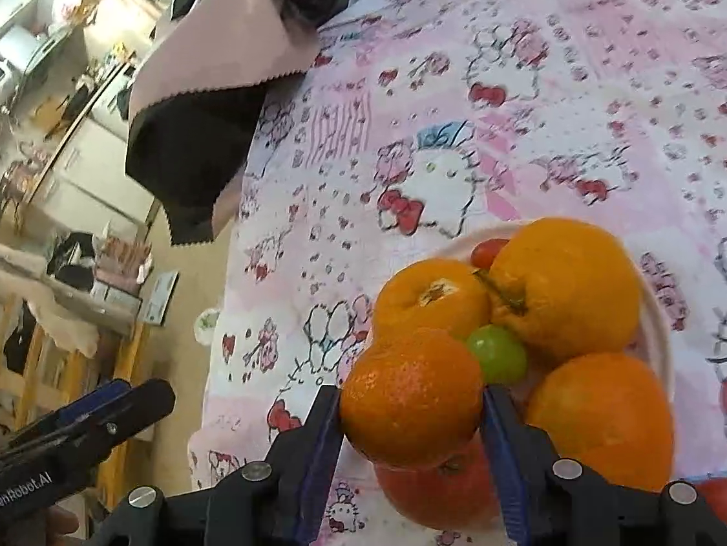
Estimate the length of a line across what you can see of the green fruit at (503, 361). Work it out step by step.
Actual size ≈ 2.9 cm
Edges: (485, 325), (514, 383)
Apparent size = √((514 − 485)² + (383 − 325)²) = 65 px
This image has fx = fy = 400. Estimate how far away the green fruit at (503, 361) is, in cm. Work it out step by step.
Depth = focal length × actual size / apparent size = 400 × 2.9 / 65 = 17.8 cm
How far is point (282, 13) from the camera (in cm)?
52.0
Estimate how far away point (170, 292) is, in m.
1.581
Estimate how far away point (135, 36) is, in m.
1.889
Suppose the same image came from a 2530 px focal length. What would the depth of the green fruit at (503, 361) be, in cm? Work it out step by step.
Depth = focal length × actual size / apparent size = 2530 × 2.9 / 65 = 112.9 cm
